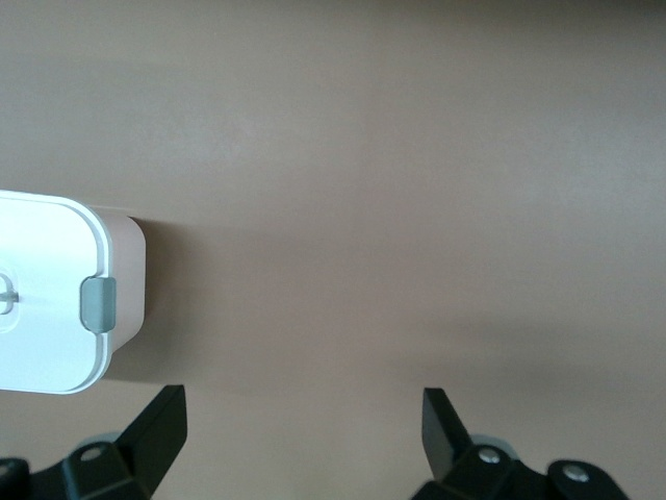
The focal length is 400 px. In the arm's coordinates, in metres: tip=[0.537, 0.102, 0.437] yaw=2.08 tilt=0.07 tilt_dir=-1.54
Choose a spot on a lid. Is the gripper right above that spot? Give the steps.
Lid: at (56, 278)
Spot straight below the gripper: (342, 266)
Error right in the picture ~ -0.324 m
Error up in the picture ~ 0.007 m, after correcting for the viewing angle (in raw pixels, the point is below the landing spot)
Picture right, in the arm's axes = (cos(yaw), sin(yaw)) = (cos(2.08), sin(2.08)) = (-0.487, 0.873)
Picture up, in the arm's axes = (-sin(yaw), cos(yaw)) = (-0.873, -0.487)
Move = error right * picture right + error up * picture up = -0.324 * (-0.487, 0.873) + 0.007 * (-0.873, -0.487) = (0.152, -0.286) m
Target = tip + move = (0.537, 0.102) + (0.152, -0.286) = (0.689, -0.184) m
Length of the move = sqrt(0.152**2 + (-0.286)**2) = 0.324 m
Lined up (within 0.02 m)? 0.324 >= 0.02, so no
